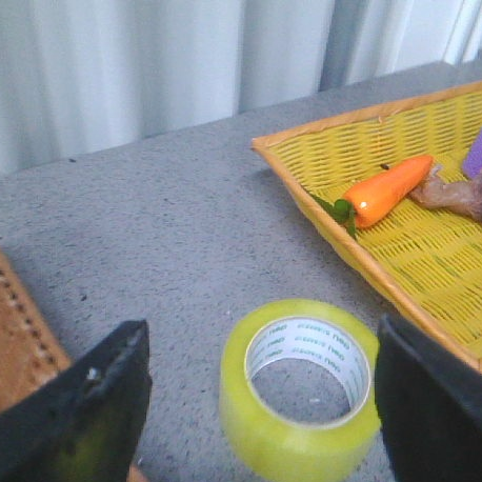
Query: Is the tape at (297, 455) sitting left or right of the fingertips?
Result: Right
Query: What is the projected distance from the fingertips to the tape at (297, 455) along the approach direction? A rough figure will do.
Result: 0.14 metres
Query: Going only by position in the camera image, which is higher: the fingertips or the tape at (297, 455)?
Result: The fingertips
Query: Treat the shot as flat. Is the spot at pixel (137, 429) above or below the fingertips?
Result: Below
